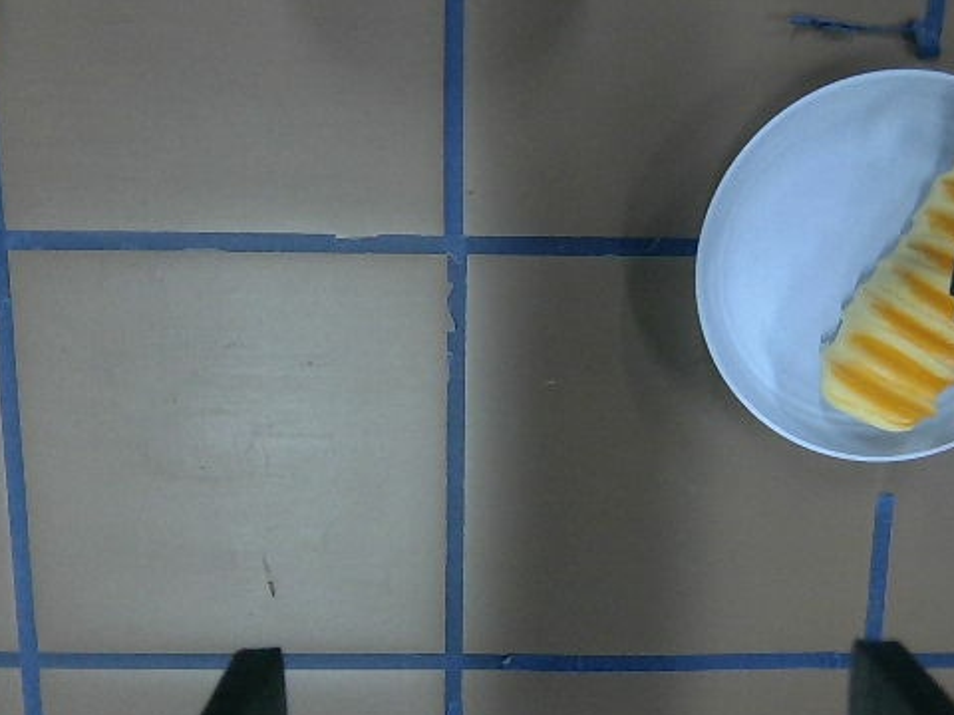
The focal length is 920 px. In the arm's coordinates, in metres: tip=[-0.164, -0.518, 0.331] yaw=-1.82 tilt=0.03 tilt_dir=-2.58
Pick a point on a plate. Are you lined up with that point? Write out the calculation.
Plate: pixel (823, 191)
Spot straight below the gripper: (503, 356)
Gap right in the picture ≈ 0.170 m
Gap up in the picture ≈ 0.083 m
Picture right, in the arm's axes = (cos(yaw), sin(yaw)) = (cos(-1.82), sin(-1.82)) = (-0.247, -0.969)
Picture up, in the arm's axes = (-sin(yaw), cos(yaw)) = (0.969, -0.247)
Move = gap right × picture right + gap up × picture up = 0.170 × (-0.247, -0.969) + 0.083 × (0.969, -0.247) = (0.038, -0.185) m
New position = tip + move = (-0.164, -0.518) + (0.038, -0.185) = (-0.126, -0.703) m
Length of the move = √(0.038² + (-0.185)²) = 0.189 m
Lined up (within 0.02 m)? 0.189 ≥ 0.02, so no
